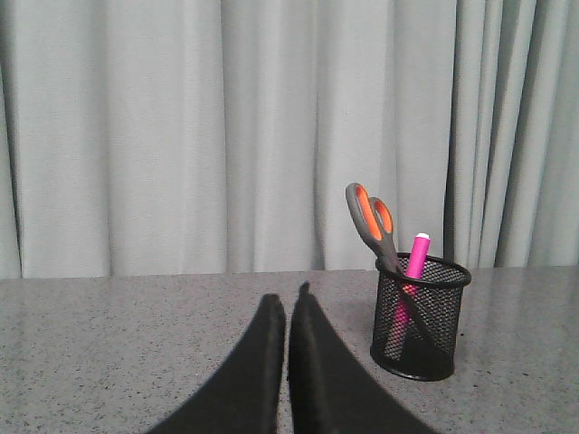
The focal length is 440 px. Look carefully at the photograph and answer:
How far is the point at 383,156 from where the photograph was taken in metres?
0.680

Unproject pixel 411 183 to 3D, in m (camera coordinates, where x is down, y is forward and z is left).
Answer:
(-0.026, 0.761, -0.206)

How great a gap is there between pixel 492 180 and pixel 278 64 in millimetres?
437

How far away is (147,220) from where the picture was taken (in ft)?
2.101

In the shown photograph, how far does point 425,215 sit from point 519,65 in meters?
0.292

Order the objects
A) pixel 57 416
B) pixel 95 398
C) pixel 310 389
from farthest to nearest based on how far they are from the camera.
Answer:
1. pixel 95 398
2. pixel 57 416
3. pixel 310 389

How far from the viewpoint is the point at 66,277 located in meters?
0.606

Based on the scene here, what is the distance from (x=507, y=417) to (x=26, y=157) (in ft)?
1.939

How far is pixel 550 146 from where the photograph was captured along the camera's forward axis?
80.9 centimetres

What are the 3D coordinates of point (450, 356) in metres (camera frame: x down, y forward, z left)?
(0.151, 0.430, -0.154)

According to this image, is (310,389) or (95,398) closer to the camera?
(310,389)

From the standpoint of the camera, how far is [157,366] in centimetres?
41.0

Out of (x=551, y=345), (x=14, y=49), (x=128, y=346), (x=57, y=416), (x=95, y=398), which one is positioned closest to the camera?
(x=57, y=416)

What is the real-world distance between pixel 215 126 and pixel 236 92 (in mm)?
70

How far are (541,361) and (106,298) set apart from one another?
0.492 metres

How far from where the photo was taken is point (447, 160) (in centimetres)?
76.5

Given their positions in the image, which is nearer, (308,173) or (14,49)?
(14,49)

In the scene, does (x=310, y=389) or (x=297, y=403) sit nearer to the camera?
(x=310, y=389)

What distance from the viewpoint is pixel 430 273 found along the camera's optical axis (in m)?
0.472

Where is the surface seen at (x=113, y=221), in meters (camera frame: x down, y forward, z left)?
(0.032, 0.634, 0.250)

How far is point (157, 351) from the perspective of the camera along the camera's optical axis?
0.436 metres

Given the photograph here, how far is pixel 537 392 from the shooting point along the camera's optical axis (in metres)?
0.407

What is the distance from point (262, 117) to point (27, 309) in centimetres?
37.4
